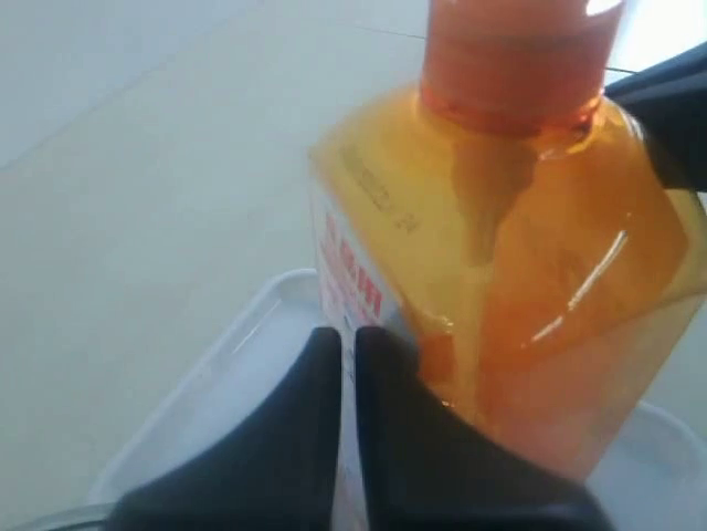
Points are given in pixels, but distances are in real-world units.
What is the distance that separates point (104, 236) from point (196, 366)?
0.150 metres

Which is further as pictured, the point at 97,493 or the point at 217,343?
the point at 217,343

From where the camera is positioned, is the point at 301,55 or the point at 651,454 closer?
the point at 651,454

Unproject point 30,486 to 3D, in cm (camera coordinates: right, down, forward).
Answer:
(-16.5, 12.6, 28.1)

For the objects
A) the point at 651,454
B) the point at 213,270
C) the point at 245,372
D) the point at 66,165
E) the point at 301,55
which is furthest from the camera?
the point at 301,55

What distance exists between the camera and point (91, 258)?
0.399 m

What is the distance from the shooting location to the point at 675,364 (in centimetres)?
30.9

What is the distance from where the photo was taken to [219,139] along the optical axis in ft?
1.650

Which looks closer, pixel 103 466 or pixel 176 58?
pixel 103 466

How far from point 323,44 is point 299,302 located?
380mm

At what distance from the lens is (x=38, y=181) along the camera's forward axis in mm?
467

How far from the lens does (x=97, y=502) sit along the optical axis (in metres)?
0.275

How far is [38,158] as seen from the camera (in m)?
0.492

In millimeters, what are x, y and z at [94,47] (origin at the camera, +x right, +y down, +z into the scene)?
(-248, -187, 531)

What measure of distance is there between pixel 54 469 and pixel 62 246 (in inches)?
7.00

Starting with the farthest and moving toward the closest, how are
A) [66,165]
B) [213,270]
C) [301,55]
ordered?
[301,55]
[66,165]
[213,270]

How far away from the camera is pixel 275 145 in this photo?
490 mm

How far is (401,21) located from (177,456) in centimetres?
55.1

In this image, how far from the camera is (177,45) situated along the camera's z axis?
62.9 centimetres

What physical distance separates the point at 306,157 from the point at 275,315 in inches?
6.78

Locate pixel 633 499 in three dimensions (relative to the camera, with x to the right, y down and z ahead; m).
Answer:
(0.134, 0.123, 0.260)

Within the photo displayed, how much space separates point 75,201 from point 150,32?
239 millimetres

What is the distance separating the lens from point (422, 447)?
0.075 metres
